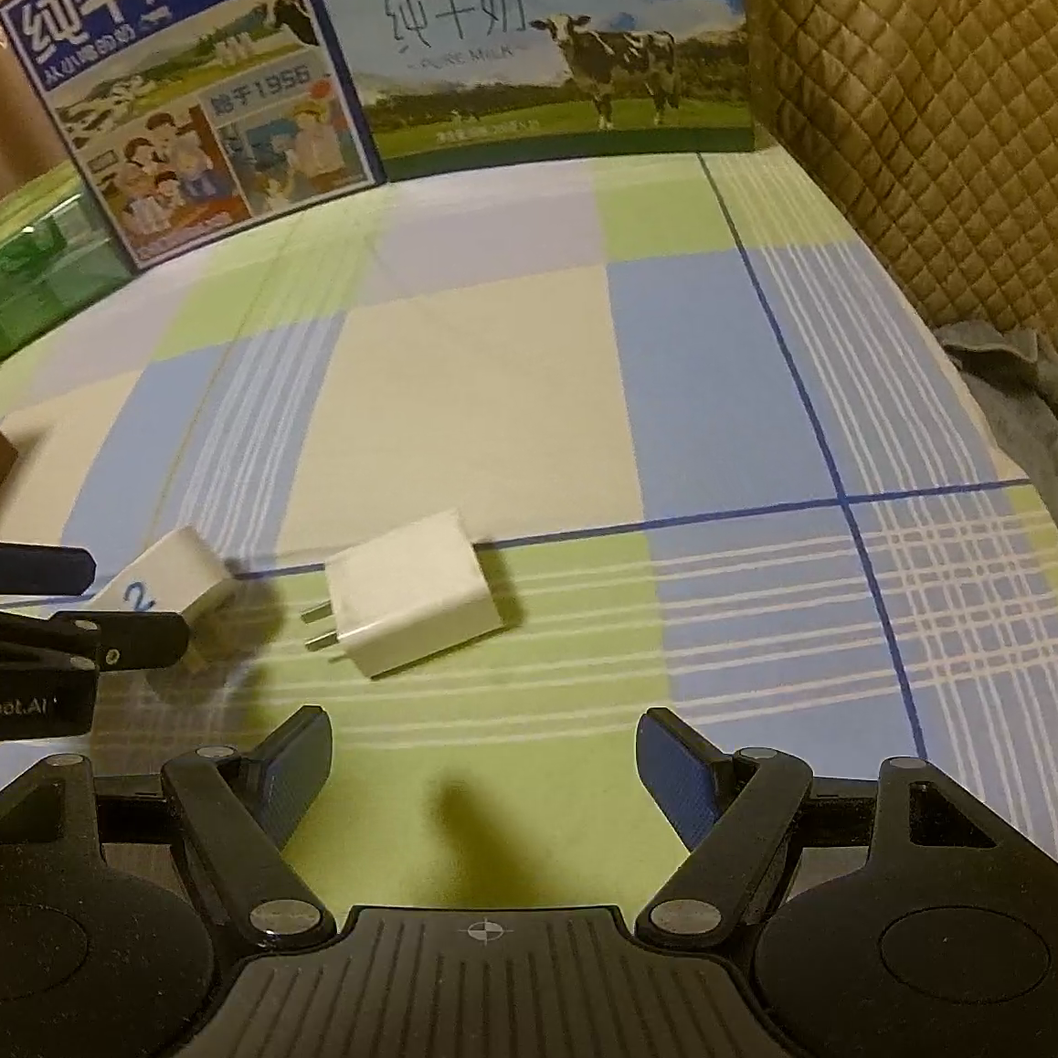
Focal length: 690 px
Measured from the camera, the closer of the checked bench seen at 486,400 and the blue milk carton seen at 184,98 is the checked bench.
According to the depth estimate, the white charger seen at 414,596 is 0.218 m from the camera.
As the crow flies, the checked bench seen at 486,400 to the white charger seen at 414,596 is 0.117 m.
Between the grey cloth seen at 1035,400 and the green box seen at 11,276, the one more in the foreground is the green box.
